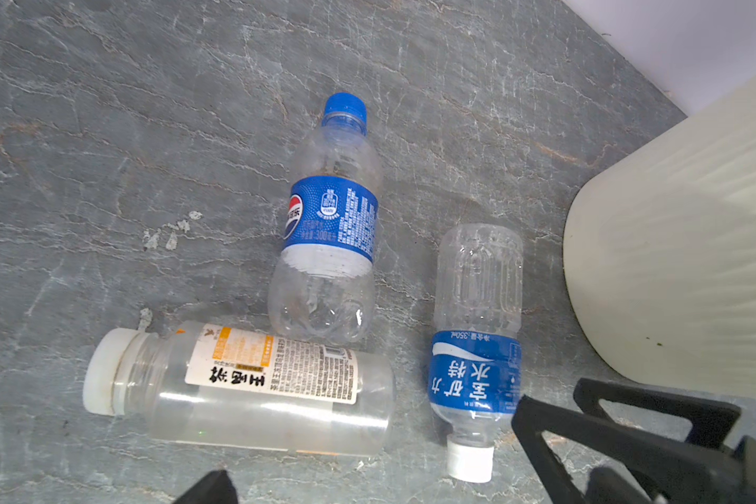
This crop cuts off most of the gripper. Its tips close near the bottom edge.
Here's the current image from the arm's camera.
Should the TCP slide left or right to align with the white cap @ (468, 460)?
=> right
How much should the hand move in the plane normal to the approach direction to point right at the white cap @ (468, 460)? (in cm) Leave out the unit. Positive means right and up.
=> 4.4, -10.9
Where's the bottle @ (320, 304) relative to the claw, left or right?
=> left
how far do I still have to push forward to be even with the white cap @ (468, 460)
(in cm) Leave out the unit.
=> 9.9
